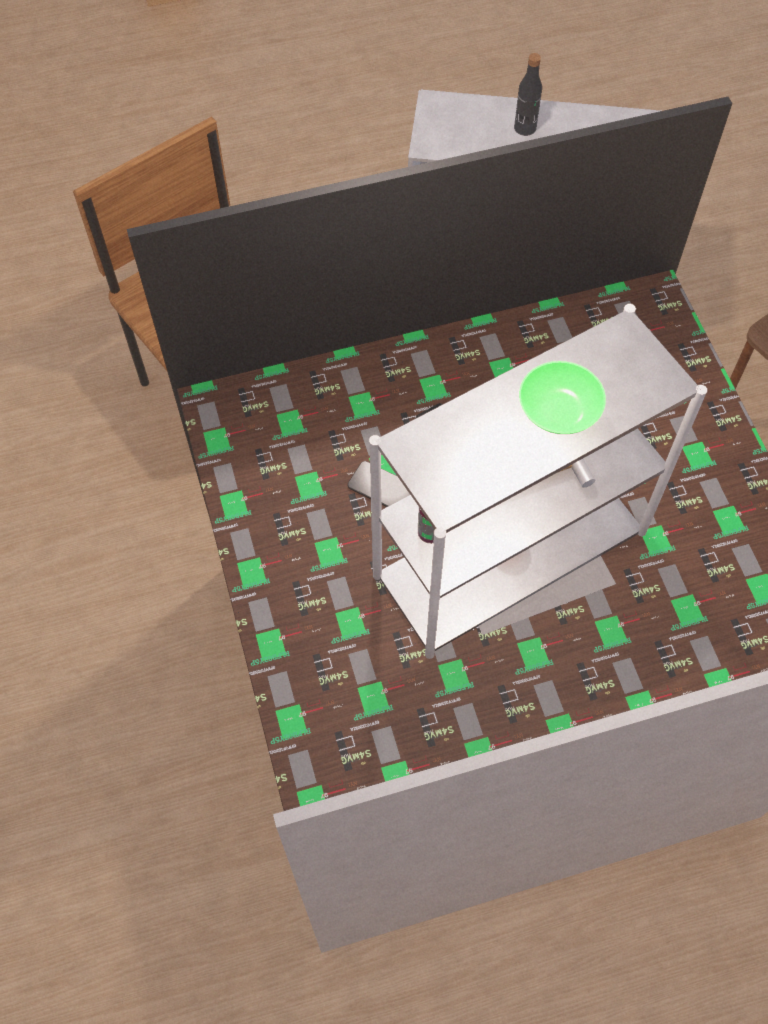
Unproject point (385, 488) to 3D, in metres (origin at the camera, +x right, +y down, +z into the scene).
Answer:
(0.003, -0.048, 2.424)

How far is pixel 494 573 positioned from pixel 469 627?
0.415 ft

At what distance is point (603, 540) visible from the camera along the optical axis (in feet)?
7.74

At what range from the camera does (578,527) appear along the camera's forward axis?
2.37 metres

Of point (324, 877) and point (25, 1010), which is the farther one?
point (25, 1010)

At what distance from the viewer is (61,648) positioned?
129.20 inches

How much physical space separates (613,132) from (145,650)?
1.88 metres

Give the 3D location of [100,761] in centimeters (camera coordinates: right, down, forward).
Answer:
(-75.4, 66.4, 313.1)

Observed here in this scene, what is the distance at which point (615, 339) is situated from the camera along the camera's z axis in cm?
197.8

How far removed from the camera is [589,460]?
2.16m

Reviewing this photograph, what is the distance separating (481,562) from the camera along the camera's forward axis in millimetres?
2060

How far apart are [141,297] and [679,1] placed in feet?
8.48

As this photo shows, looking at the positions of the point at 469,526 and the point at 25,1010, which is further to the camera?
the point at 25,1010

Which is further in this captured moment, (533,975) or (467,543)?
(533,975)

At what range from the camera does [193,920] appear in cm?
294.0

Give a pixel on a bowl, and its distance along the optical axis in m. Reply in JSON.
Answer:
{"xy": [562, 397], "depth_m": 1.919}

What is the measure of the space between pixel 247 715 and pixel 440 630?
108.7 centimetres

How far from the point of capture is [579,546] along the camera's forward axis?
2.35 meters
